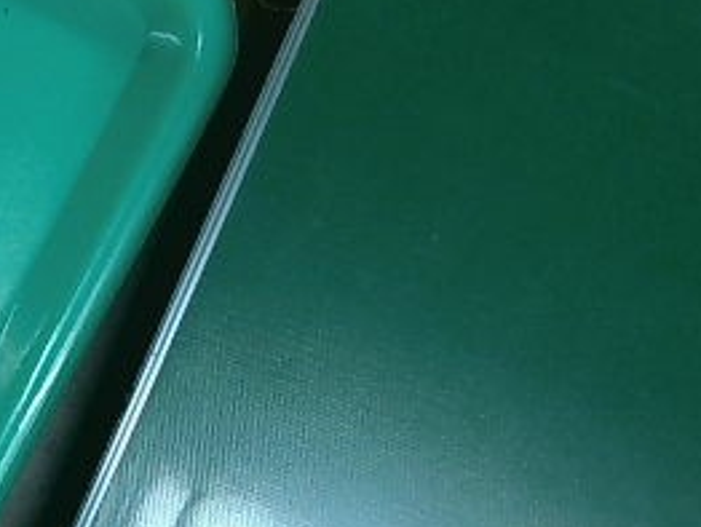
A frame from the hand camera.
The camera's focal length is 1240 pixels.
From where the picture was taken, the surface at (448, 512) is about 11 in away.
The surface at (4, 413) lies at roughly 12 in from the camera.
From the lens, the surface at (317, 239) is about 11 in away.
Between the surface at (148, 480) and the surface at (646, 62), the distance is 6 in.
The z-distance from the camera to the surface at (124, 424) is 11 in.
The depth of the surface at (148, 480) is 11 in.
